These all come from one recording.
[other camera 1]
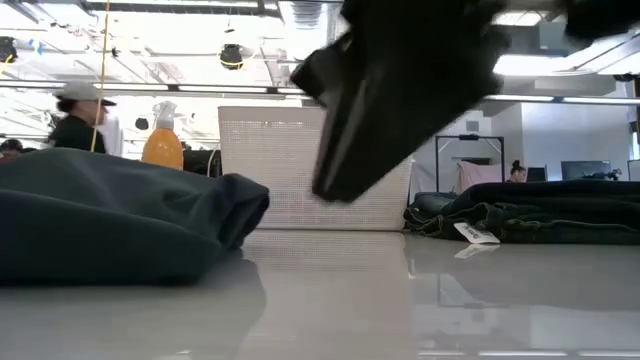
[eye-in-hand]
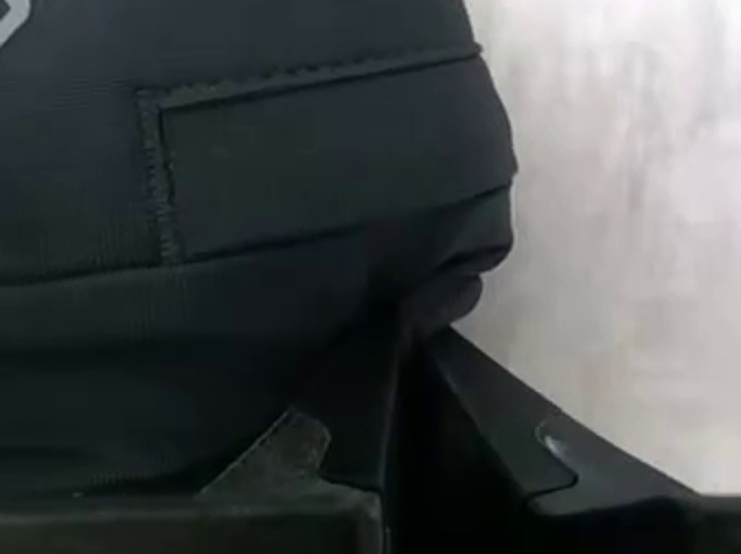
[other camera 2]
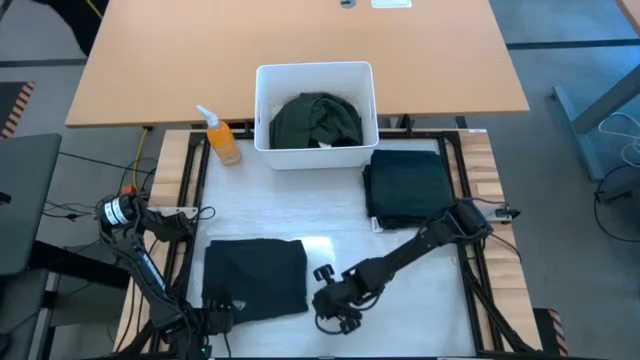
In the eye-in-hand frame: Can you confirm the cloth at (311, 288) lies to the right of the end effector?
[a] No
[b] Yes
[a] No
